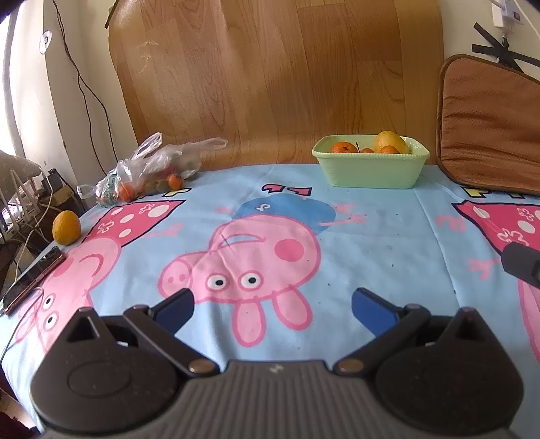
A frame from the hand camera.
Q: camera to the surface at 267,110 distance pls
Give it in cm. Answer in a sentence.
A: Measured from the camera, the surface at 267,110 is 47.5 cm away.
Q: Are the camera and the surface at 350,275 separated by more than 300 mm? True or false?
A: false
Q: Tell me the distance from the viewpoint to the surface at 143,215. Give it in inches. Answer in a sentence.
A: Measured from the camera, the surface at 143,215 is 14.9 in away.
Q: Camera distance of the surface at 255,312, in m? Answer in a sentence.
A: The surface at 255,312 lies at roughly 0.186 m from the camera.
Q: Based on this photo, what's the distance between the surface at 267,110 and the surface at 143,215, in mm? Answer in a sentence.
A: The 3D distance between the surface at 267,110 and the surface at 143,215 comes to 316 mm.
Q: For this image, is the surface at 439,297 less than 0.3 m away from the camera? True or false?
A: true
